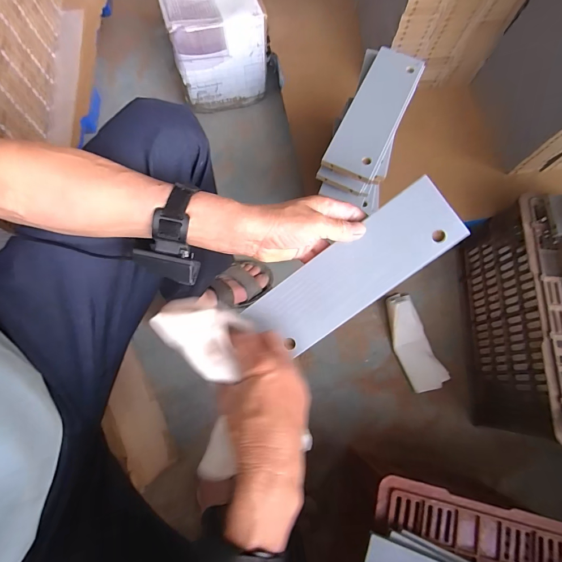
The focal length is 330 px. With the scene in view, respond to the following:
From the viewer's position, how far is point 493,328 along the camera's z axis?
698 millimetres

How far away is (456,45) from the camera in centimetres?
71.0

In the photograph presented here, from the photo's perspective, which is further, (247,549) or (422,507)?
(422,507)

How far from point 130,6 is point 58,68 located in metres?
0.409

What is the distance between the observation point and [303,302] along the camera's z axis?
0.391 metres

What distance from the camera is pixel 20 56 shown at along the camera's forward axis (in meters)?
0.692

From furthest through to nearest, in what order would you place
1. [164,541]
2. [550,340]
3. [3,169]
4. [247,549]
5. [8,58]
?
1. [8,58]
2. [550,340]
3. [164,541]
4. [3,169]
5. [247,549]

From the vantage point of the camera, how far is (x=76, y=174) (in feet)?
1.020

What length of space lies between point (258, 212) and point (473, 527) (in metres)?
0.543

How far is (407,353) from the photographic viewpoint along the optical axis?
756 millimetres

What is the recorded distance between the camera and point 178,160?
0.378m

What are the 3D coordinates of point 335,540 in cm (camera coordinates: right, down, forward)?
(9.9, 47.0, 59.7)

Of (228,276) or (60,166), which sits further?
(228,276)

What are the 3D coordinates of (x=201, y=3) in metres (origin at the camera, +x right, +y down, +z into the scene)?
(-0.181, -0.633, 0.752)

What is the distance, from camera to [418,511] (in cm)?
48.3

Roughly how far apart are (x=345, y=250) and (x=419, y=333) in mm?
498

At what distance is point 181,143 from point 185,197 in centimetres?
8.8

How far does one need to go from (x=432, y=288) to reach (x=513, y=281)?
7.16 inches

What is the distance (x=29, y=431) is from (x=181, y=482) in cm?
51.7

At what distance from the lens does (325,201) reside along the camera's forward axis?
0.363 metres

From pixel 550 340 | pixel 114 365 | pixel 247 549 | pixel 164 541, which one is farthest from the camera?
pixel 550 340

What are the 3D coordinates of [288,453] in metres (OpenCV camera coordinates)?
(0.006, 0.146, 0.280)

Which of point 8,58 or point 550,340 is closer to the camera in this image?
point 550,340
